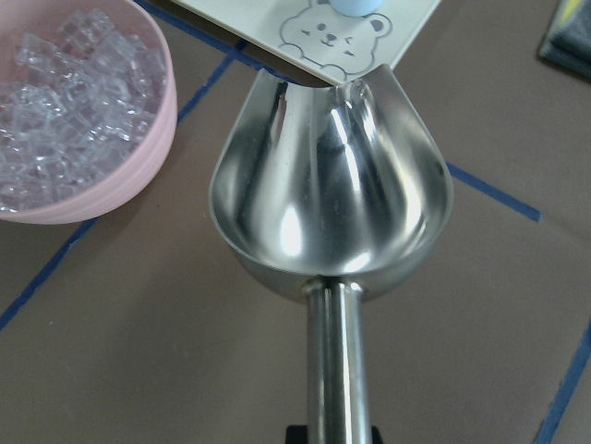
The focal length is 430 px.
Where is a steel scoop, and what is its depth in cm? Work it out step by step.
Pixel: (331, 191)
Endpoints: (211, 207), (407, 275)
Apparent size = √((407 − 211)² + (275 − 207)²) = 207 px
Real size ≈ 9.9 cm
Depth = focal length × real size / apparent size = 430 × 9.9 / 207 = 20.6 cm
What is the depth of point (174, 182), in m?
0.387
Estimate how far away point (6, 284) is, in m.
0.361
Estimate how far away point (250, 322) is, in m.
0.344
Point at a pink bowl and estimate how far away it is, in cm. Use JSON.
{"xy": [38, 18], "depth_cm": 36.0}
